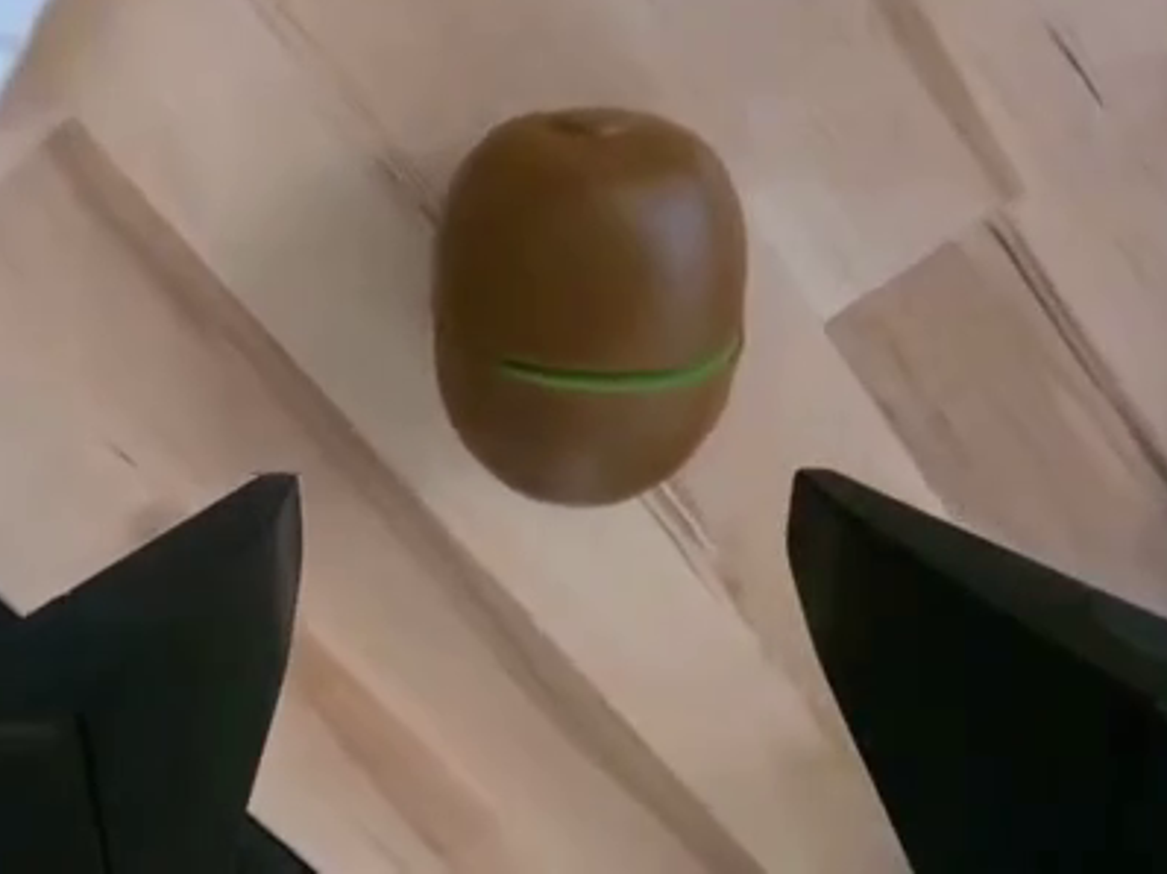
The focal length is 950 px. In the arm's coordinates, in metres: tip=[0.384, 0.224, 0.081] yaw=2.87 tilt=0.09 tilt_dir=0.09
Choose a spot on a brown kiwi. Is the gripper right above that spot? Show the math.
Brown kiwi: pixel (596, 241)
Where the gripper would land: (560, 394)
Offset right in the image ≈ 0.004 m
Offset up in the image ≈ 0.022 m
Image right, in the arm's axes = (cos(yaw), sin(yaw)) = (cos(2.87), sin(2.87)) = (-0.963, 0.268)
Image up, in the arm's axes = (-sin(yaw), cos(yaw)) = (-0.268, -0.963)
Move = offset right * image right + offset up * image up = 0.004 * (-0.963, 0.268) + 0.022 * (-0.268, -0.963) = (-0.010, -0.020) m
New position = tip + move = (0.384, 0.224) + (-0.010, -0.020) = (0.374, 0.204) m
Distance to move = sqrt((-0.010)^2 + (-0.020)^2) = 0.022 m
Lined up (within 0.02 m)? 0.022 >= 0.02, so no
